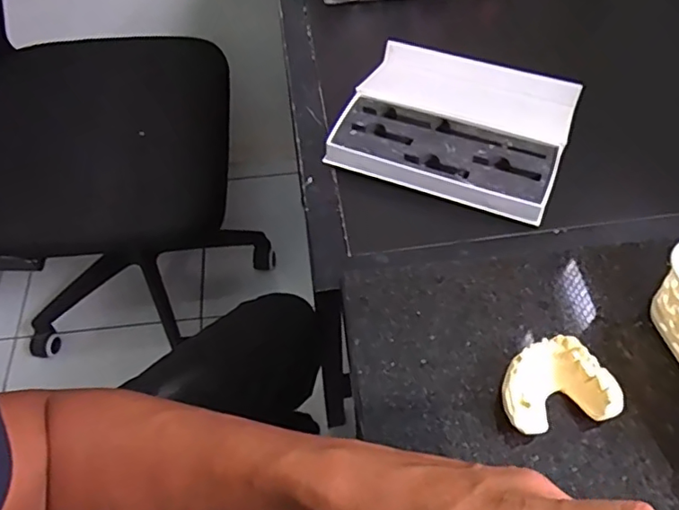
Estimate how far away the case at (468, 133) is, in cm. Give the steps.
Edges: (347, 102), (559, 166)
True size ≈ 22.8 cm
Size in pixels = sqrt((559 - 347)^2 + (166 - 102)^2) = 221 px
Focal length ≈ 570 px
Distance = focal length * true size / size in pixels = 570 * 22.8 / 221 = 58.8 cm
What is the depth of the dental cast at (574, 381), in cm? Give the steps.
Edges: (500, 393), (623, 393)
True size ≈ 7.7 cm
Size in pixels = 623 - 500 = 123 px
Distance = focal length * true size / size in pixels = 570 * 7.7 / 123 = 35.7 cm
